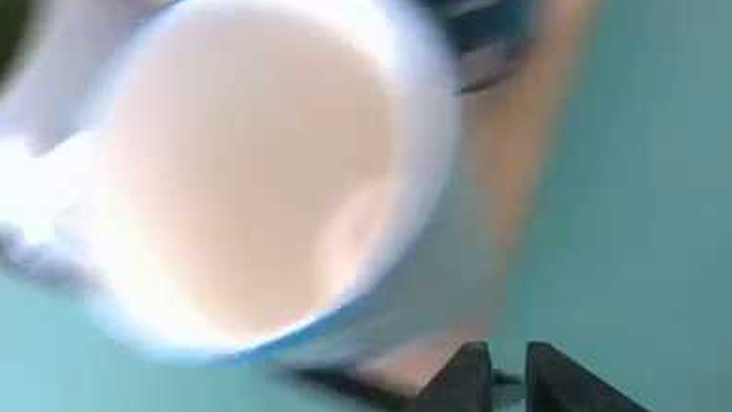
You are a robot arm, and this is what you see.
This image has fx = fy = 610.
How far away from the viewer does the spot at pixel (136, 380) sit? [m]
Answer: 0.43m
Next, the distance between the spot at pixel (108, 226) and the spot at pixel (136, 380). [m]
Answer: 0.32m
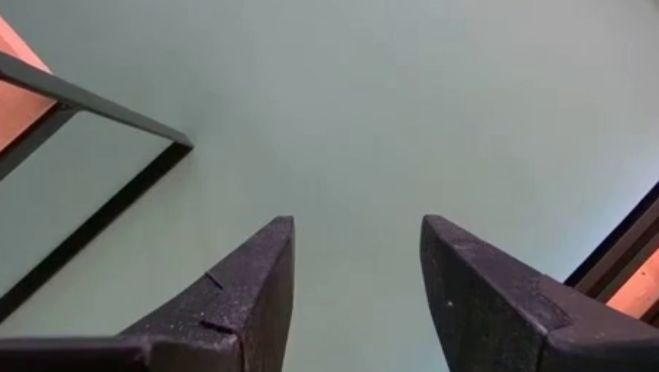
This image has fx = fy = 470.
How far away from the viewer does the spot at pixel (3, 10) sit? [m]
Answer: 0.26m
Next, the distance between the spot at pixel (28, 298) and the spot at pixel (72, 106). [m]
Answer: 0.19m
